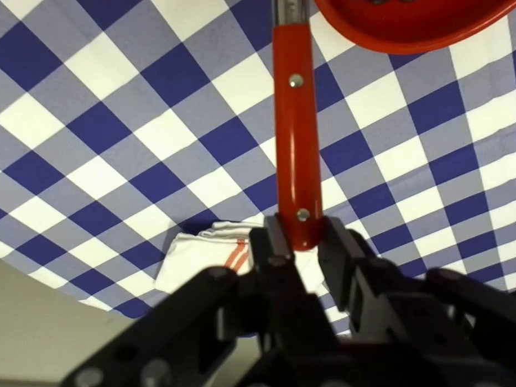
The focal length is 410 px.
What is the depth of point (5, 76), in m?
0.323
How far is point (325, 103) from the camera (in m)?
0.357
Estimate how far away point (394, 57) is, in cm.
33.1
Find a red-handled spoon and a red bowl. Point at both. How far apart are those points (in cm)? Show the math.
Red-handled spoon: at (296, 127), depth ≈ 15.9 cm
Red bowl: at (408, 40), depth ≈ 27.1 cm
Offset in the image plane ≈ 12.2 cm
Depth offset = 27.1 − 15.9 = 11.2 cm
Distance = √(offset in the image plane² + depth offset²) = √(12.2² + 11.2²) = 16.6 cm
